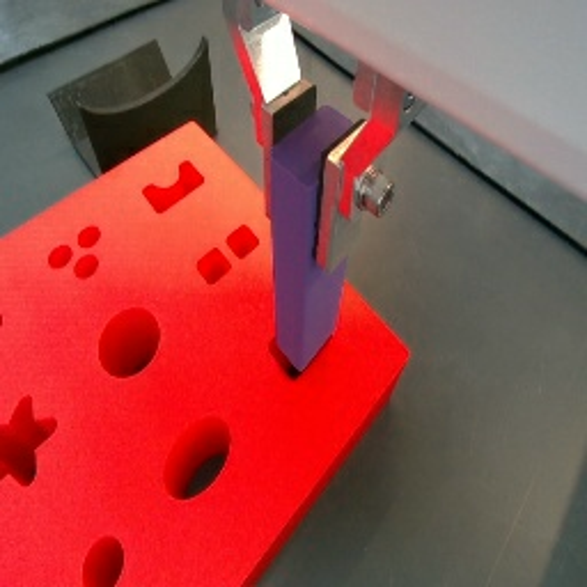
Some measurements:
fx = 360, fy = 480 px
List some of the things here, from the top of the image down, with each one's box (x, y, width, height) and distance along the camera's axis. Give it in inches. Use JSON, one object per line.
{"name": "black curved plastic part", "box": [48, 39, 168, 135], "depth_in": 11.3}
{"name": "red shape sorter box", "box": [0, 124, 408, 463], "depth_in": 7.3}

